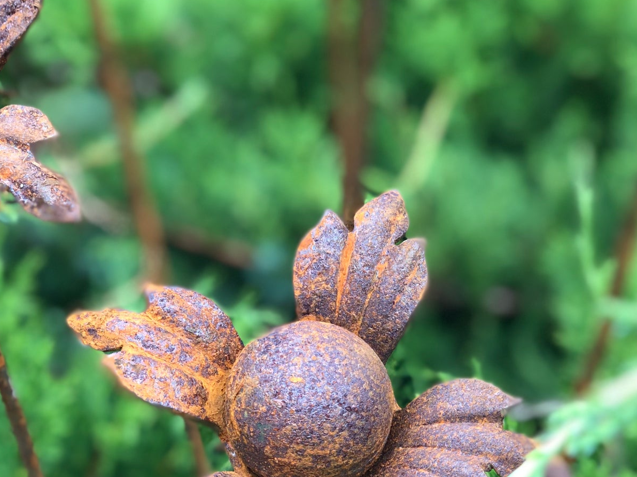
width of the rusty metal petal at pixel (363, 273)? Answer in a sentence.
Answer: The span of the rusty metal petal at pixel (363, 273) from edge to edge is 3.5 cm.
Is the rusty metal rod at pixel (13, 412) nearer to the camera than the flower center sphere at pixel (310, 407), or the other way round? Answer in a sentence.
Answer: From the camera's viewpoint, the closer of the flower center sphere at pixel (310, 407) and the rusty metal rod at pixel (13, 412) is the flower center sphere.
